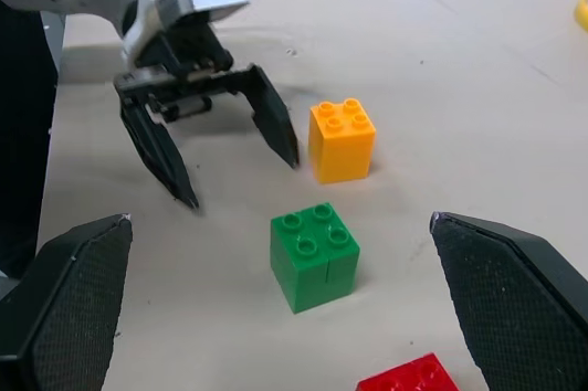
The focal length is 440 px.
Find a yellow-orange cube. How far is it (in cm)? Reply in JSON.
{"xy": [340, 139], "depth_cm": 25.2}
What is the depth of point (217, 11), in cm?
22.5
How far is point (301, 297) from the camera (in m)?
0.204
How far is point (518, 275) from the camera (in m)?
0.071
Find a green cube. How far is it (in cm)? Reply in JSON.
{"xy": [314, 247], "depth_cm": 19.4}
